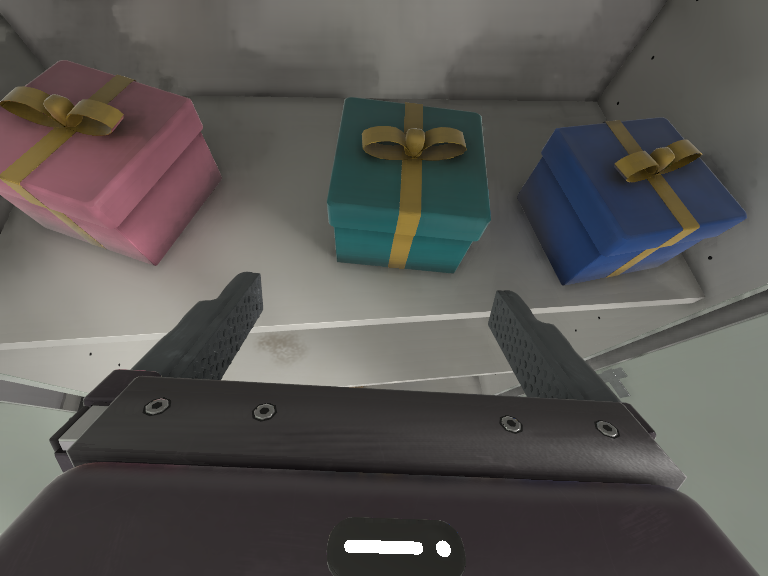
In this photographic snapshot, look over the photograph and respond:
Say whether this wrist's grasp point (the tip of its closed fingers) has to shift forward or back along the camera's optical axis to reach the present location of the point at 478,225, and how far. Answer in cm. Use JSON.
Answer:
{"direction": "forward", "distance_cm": 12.4}

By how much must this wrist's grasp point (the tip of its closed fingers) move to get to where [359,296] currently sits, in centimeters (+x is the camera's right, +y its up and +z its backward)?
(-2.3, -0.3, -18.9)

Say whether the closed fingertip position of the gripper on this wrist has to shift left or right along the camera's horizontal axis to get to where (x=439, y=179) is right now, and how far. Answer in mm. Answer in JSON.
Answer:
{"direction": "right", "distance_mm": 52}

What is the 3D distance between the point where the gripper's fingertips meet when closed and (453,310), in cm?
20.6

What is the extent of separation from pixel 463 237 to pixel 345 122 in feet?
0.511

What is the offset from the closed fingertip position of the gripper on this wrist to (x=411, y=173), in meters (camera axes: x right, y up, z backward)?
(0.027, 0.107, -0.134)

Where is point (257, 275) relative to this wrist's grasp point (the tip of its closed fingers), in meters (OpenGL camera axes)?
(-0.055, 0.011, 0.011)

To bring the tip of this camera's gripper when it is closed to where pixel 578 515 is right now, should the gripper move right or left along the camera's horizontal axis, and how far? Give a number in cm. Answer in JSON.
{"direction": "right", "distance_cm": 3.3}

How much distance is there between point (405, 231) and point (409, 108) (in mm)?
133

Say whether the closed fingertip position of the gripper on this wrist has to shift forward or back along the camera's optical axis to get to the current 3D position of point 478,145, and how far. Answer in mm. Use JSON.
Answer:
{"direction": "forward", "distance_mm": 159}

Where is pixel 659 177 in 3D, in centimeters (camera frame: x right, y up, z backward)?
(26.4, 10.6, -32.4)

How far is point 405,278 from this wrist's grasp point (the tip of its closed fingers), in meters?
0.205

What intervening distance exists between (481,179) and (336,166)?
0.425 feet

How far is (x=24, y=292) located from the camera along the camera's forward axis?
0.324 metres

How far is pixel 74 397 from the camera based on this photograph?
133.8 cm

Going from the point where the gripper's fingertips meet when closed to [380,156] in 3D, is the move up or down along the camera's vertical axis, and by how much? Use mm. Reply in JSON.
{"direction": "up", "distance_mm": 123}

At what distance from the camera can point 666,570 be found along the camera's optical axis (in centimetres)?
4.8

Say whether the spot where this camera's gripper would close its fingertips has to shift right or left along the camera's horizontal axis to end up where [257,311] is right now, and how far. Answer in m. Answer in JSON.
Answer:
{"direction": "left", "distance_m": 0.056}

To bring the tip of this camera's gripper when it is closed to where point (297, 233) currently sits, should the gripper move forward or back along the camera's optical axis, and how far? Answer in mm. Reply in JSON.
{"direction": "forward", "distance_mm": 216}

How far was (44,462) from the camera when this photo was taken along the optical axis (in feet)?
1.327
